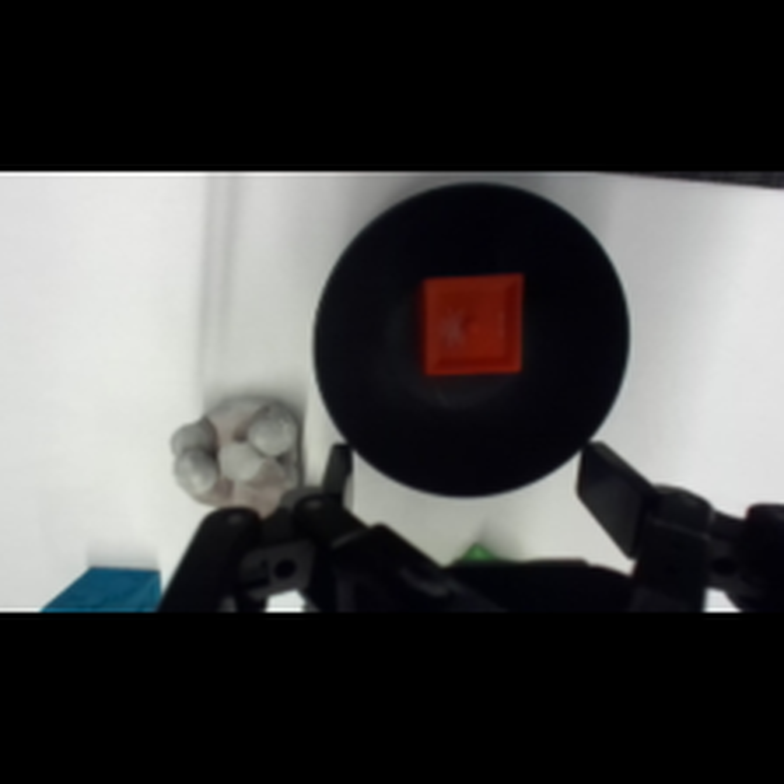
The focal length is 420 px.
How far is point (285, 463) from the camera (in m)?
0.27
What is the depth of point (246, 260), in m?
0.28
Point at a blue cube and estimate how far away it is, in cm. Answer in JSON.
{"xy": [106, 593], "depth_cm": 30.3}
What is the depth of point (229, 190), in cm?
27.6
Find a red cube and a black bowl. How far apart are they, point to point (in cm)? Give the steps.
Red cube: pixel (474, 327), depth ≈ 26.0 cm
Black bowl: pixel (376, 404), depth ≈ 27.9 cm
Difference across the image ≈ 7.7 cm
Depth difference = 27.9 - 26.0 = 1.9 cm
Distance = √(difference across the image² + depth difference²) = √(7.7² + 1.9²) = 7.9 cm
